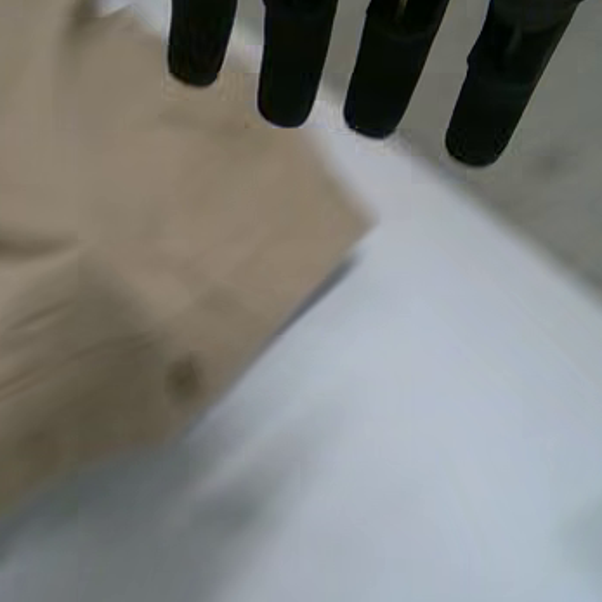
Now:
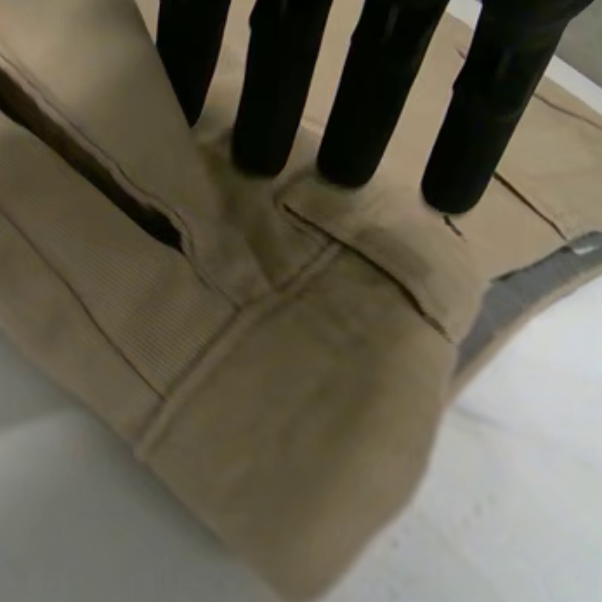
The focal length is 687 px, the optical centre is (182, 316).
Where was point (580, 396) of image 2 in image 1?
[352, 483]
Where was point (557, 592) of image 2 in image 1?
out of view
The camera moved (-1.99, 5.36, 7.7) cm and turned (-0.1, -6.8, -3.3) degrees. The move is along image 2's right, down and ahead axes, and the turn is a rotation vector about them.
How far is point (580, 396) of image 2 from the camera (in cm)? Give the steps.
Same point in image 1: (352, 483)
Lens distortion: small
With the camera's turn undone = (352, 483) rotated by (0.1, 6.8, 3.3) degrees = (431, 500)
Shift in x = 431 − 580 = -149 px
Pixels from centre = 431 − 182 = 249 px
Depth = (focal length × move right − pixels from centre × move ahead) ÷ shift = (687 × (-1.99) − 249 × 7.7) ÷ (-149) = (-1367.13 − 1917.3) ÷ (-149) = -3284.43 ÷ (-149) = 22.0 cm
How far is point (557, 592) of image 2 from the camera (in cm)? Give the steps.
Same point in image 1: out of view, so can't triangulate
Depth ≈ 16.2 cm
